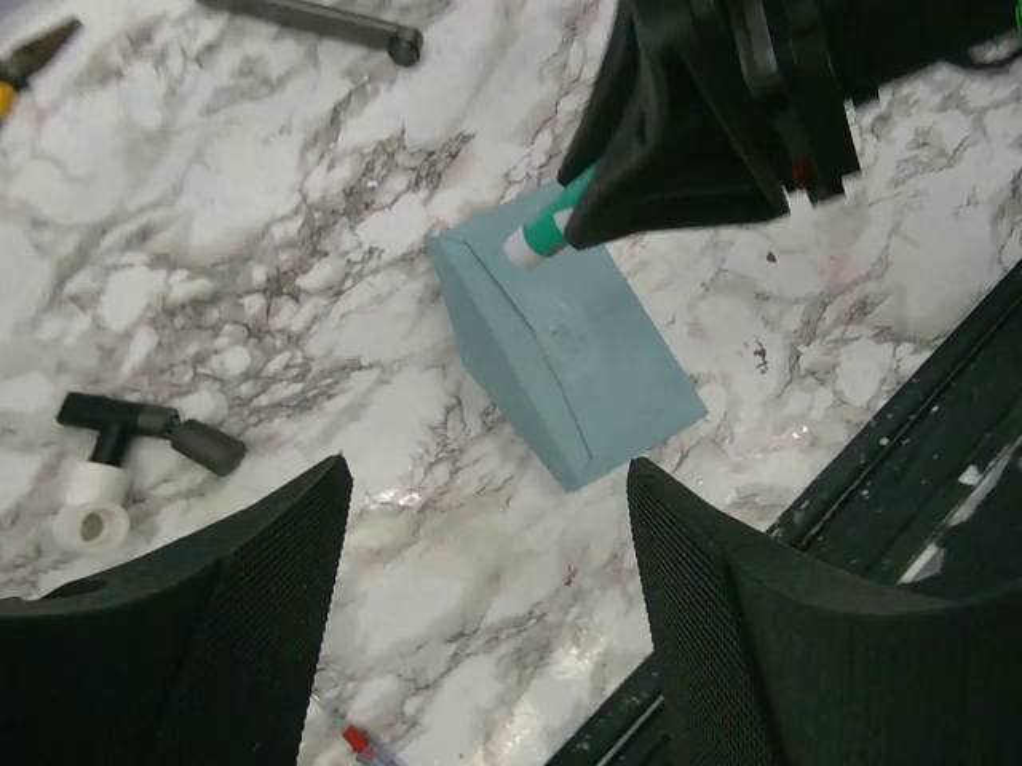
(1) depth check: the white cap at [90, 525] vs the teal glue stick, which is farther
Solution: white cap
(2) Along whichever side is longest, how long is the white cap at [90, 525] (centimeters)?
Solution: 5.8
(3) Not the pixel distance, the real one: how far is the white cap at [90, 525] from the teal-blue envelope at [559, 342] (centimeters)?
Solution: 34.0
